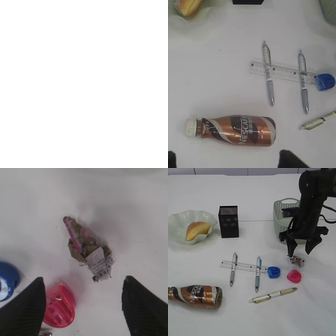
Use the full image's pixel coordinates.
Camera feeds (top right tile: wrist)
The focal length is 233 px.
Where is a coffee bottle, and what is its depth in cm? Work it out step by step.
Location: (237, 130)
Edges: (186, 127), (276, 132)
Size in pixels = √((276 - 186)² + (132 - 127)²) = 90 px
Actual size ≈ 16.2 cm
Distance = focal length · actual size / size in pixels = 233 · 16.2 / 90 = 41.9 cm
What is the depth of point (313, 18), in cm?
57.1
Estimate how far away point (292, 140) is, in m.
0.49
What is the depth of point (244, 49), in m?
0.51
